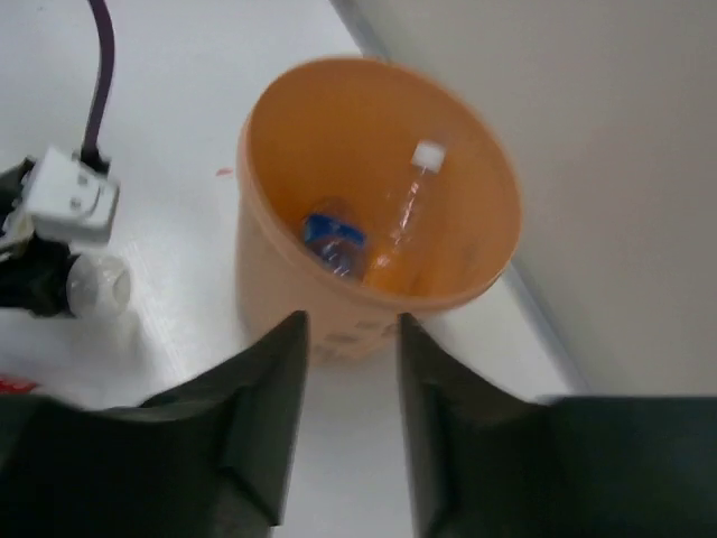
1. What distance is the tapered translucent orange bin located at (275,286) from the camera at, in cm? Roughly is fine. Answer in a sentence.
The distance between the lens and the tapered translucent orange bin located at (275,286) is 34 centimeters.
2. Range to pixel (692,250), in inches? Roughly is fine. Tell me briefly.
Pixel (692,250) sits 18 inches from the camera.
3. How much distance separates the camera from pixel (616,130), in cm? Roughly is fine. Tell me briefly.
The range from the camera to pixel (616,130) is 50 centimeters.
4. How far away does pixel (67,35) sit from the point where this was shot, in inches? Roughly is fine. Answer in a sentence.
Seen from the camera, pixel (67,35) lies at a depth of 23 inches.
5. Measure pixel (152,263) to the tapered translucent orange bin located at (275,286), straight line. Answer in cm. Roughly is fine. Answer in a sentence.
As the crow flies, pixel (152,263) to the tapered translucent orange bin located at (275,286) is 22 centimeters.
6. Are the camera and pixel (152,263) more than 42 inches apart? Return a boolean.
False
